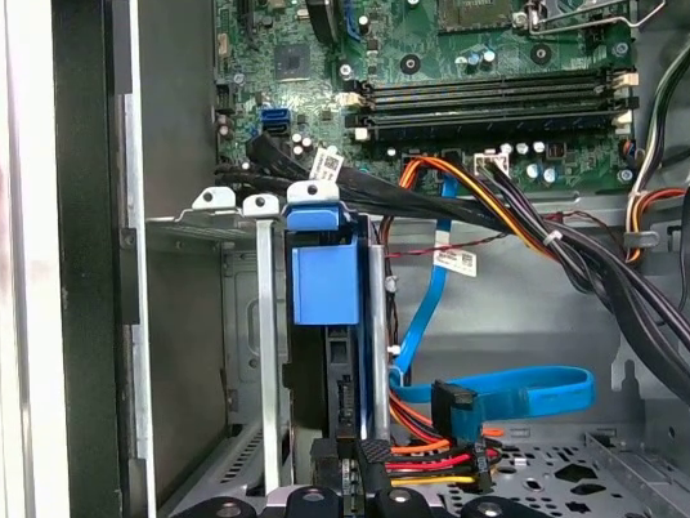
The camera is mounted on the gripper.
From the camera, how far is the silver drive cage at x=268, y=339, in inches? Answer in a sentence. Seen from the camera, the silver drive cage at x=268, y=339 lies at a depth of 6.8 inches.
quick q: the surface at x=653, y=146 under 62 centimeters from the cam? Yep
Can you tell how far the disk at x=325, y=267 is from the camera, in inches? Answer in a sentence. The disk at x=325, y=267 has a depth from the camera of 6.7 inches.
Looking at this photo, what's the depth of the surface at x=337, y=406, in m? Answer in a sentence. Relative to the camera, the surface at x=337, y=406 sits at a depth of 0.174 meters.
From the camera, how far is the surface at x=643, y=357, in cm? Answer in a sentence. From the lens, the surface at x=643, y=357 is about 20.1 centimeters away.
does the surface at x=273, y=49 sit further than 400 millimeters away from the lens Nope
